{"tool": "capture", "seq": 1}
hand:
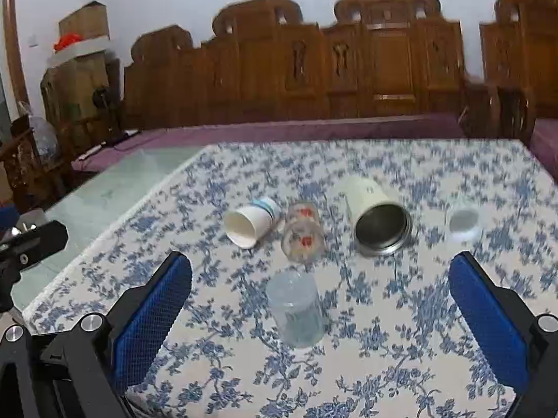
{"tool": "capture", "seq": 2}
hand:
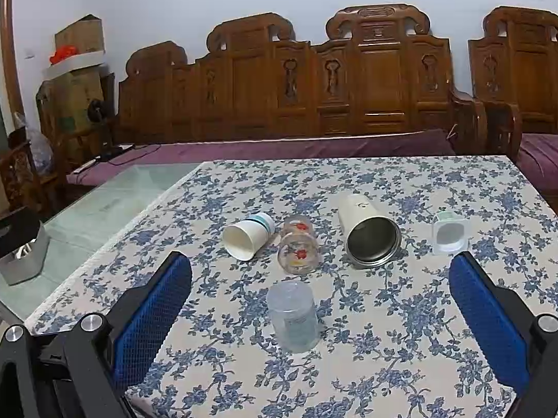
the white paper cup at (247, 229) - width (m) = 0.062
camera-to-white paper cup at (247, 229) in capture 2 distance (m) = 0.528
